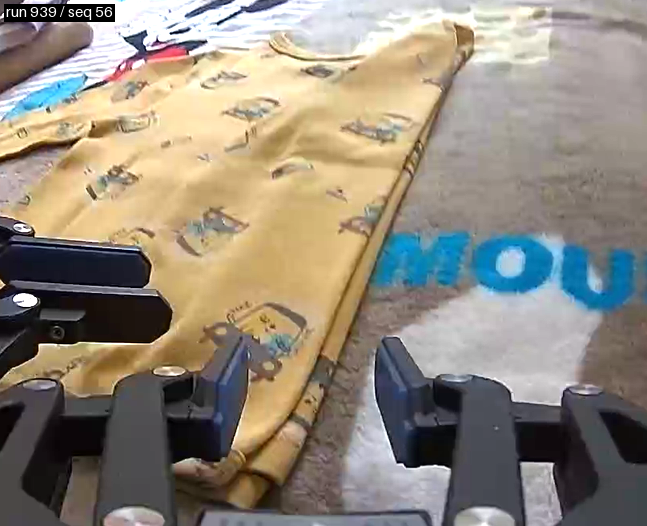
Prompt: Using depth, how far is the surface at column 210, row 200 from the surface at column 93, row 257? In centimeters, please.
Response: 8.4 centimetres.

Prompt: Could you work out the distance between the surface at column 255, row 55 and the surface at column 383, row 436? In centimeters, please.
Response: 33.5 centimetres.

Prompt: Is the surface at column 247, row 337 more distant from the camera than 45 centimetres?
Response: No.

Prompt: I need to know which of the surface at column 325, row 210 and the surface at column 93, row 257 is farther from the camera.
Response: The surface at column 325, row 210.

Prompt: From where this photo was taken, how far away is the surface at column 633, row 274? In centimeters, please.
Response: 18.4 centimetres.

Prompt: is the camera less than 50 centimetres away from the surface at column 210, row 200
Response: Yes.

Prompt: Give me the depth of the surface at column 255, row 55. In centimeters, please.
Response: 42.2 centimetres.

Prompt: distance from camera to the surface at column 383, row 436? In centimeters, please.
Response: 16.4 centimetres.

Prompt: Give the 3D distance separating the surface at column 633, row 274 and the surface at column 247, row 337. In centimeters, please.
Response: 13.3 centimetres.

